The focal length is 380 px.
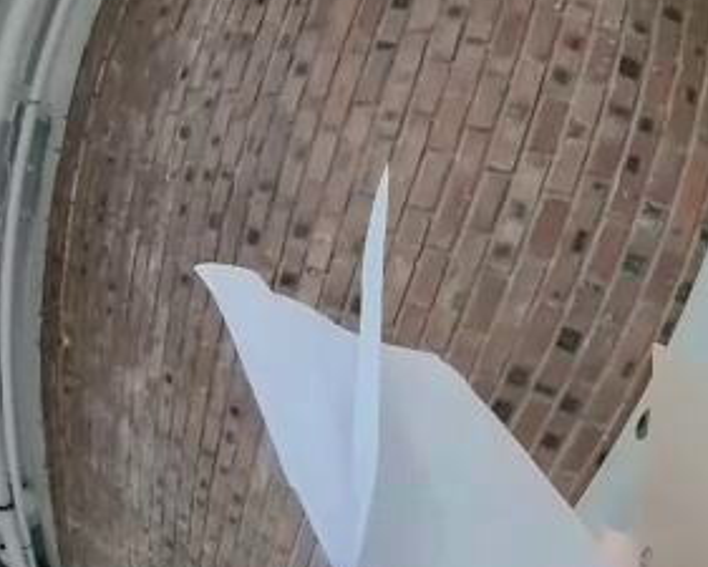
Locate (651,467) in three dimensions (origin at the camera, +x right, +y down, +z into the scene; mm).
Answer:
(461, 248, 447)

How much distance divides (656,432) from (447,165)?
1.967 feet

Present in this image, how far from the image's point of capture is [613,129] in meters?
0.647

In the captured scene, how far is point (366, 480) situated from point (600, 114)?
0.814m

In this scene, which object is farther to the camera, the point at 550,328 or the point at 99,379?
the point at 99,379

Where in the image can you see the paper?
[399,439]

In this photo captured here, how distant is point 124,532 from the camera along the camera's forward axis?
3.651 ft

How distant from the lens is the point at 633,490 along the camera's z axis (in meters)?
0.458

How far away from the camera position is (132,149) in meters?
1.041

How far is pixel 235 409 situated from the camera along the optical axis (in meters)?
0.911

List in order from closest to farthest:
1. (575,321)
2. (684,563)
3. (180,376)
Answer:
(684,563)
(575,321)
(180,376)

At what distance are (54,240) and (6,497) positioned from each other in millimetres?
1071

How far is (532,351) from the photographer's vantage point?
0.683 m

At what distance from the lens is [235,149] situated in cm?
91.4

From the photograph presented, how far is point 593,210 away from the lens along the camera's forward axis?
65.7 centimetres

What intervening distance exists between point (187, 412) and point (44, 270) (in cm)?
84.4

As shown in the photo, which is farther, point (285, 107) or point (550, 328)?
point (285, 107)

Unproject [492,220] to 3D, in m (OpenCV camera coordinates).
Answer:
(0.258, -0.125, 0.719)
